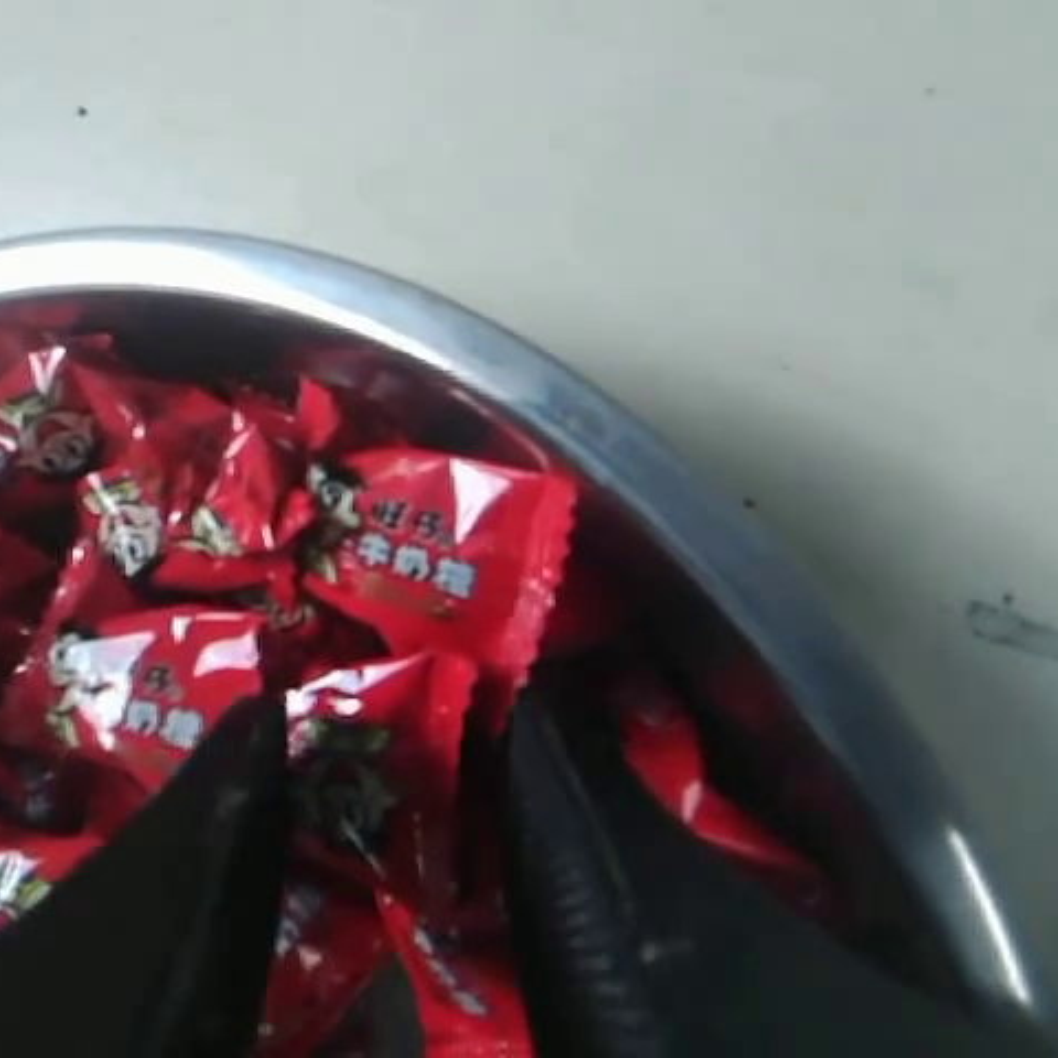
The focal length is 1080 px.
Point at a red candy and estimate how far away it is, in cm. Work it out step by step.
Location: (375, 728)
Edge pixels: (363, 880), (383, 661)
Apparent size = sqrt((383 - 363)**2 + (880 - 661)**2) = 220 px
Actual size ~ 2.5 cm
Distance from the camera = focal length * actual size / apparent size = 1080 * 2.5 / 220 = 12.3 cm
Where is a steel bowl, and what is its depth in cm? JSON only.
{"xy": [832, 759], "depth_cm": 9.8}
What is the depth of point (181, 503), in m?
0.132
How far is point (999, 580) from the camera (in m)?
0.128
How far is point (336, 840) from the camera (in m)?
0.123
